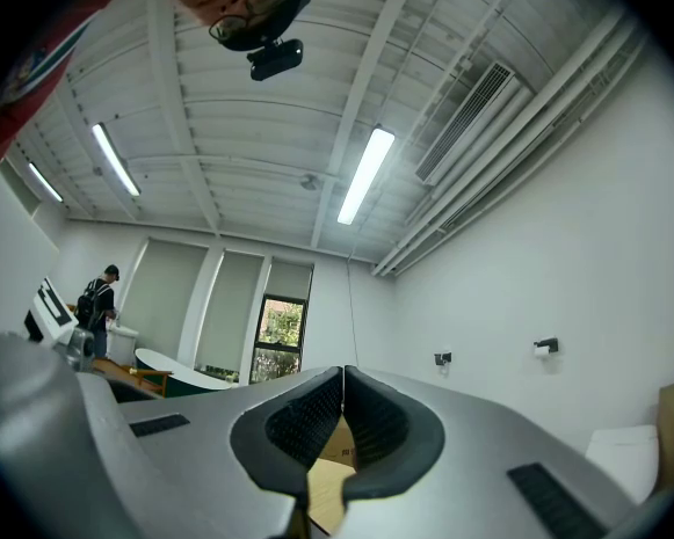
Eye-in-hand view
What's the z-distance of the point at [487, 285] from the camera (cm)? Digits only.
158
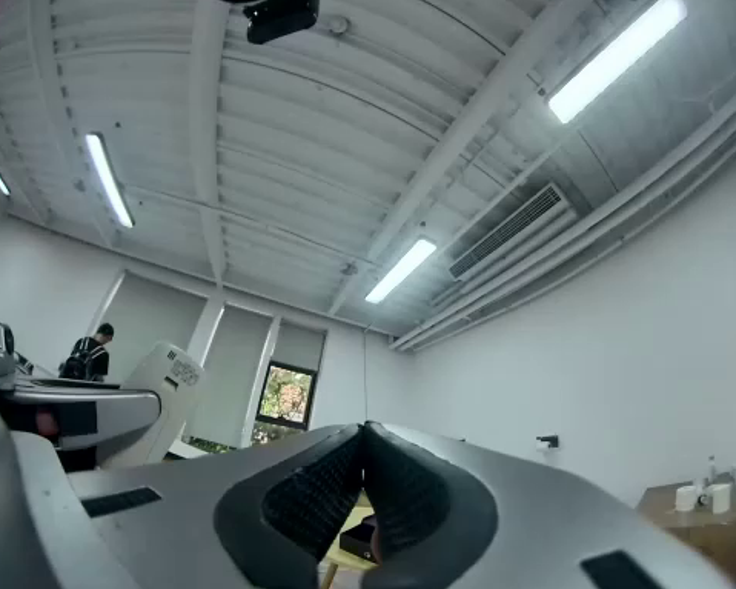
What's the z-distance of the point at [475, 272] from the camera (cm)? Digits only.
267
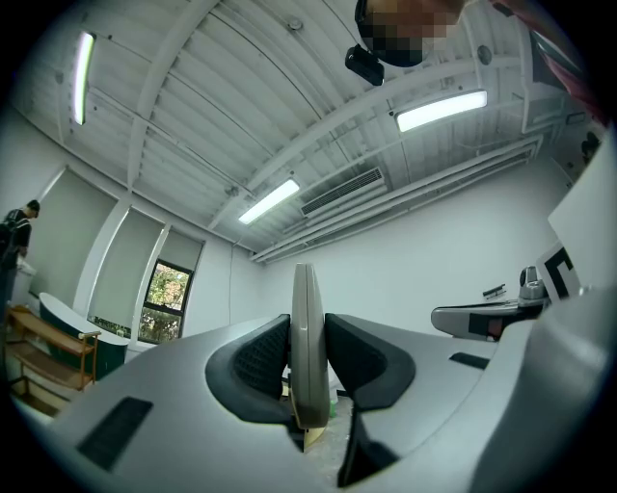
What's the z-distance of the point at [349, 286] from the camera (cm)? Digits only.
242
